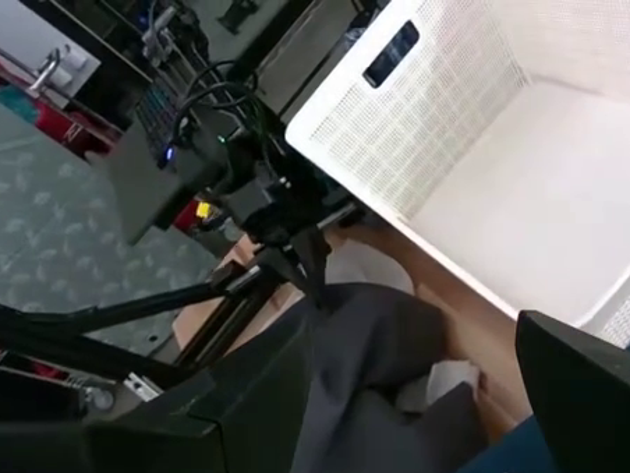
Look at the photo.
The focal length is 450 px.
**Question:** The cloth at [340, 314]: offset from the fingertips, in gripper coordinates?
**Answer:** Left: 4.8cm, down: 17.2cm and forward: 32.5cm

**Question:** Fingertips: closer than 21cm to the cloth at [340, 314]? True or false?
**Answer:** False

